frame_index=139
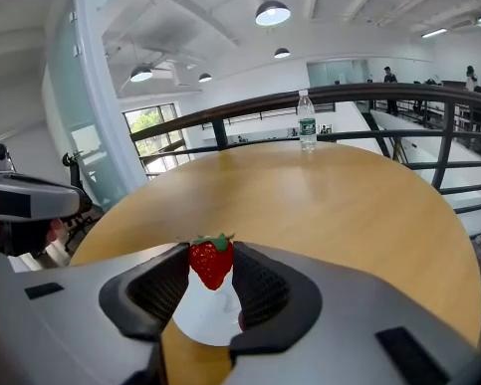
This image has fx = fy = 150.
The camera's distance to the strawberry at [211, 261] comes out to 0.11 metres.
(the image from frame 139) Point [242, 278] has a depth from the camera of 0.10 metres.
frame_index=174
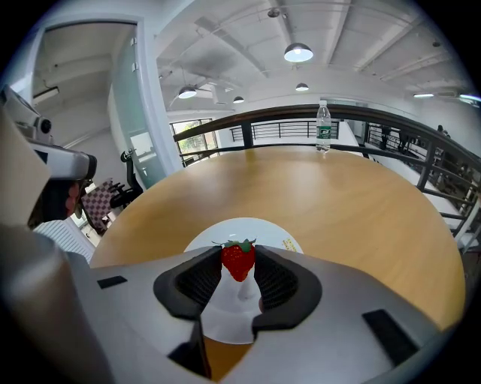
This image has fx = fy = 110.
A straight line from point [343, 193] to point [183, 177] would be 0.54 metres long.
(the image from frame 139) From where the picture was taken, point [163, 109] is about 5.35 metres away.
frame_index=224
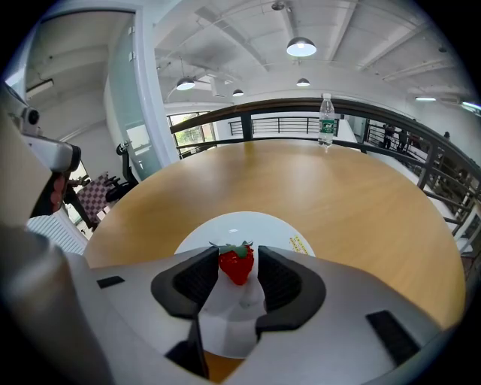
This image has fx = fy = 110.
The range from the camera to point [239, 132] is 6.81 metres.
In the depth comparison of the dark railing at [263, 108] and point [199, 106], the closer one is the dark railing at [263, 108].
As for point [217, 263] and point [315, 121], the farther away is point [315, 121].
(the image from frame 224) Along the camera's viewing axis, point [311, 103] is 0.45 metres out.
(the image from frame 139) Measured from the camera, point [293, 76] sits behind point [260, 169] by 4.85 metres.
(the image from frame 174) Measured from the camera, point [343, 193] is 0.19 metres away.
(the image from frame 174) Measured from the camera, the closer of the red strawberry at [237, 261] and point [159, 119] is the red strawberry at [237, 261].
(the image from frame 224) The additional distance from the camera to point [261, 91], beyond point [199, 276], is 5.08 metres.
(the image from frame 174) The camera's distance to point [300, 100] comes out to 4.77 metres.
